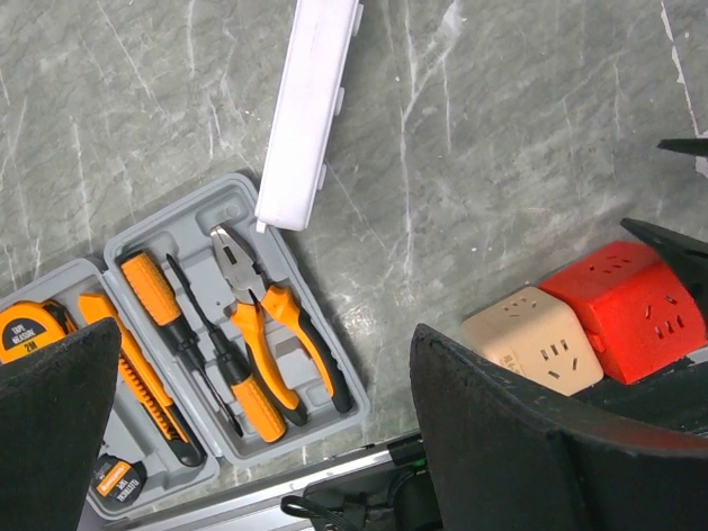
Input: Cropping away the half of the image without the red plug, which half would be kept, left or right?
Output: right
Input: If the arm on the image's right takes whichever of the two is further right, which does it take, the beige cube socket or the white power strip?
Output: the beige cube socket
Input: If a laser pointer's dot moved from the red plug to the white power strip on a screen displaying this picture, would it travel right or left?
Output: left
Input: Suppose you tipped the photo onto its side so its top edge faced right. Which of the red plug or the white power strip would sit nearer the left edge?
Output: the red plug
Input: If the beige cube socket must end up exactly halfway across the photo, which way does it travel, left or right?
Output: left
